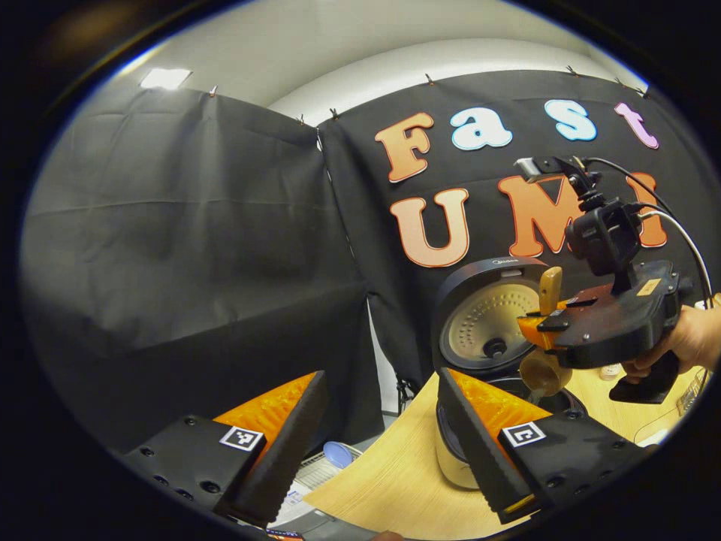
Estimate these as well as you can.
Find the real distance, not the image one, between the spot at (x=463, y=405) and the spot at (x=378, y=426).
approx. 148.8 centimeters
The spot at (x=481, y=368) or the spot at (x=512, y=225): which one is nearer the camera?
the spot at (x=481, y=368)
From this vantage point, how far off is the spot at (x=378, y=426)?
approx. 118.4 centimeters
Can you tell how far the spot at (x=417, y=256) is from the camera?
approx. 94.3 centimeters
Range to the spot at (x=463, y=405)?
approx. 9.2 centimeters
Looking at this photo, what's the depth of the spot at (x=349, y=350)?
approx. 99.5 centimeters
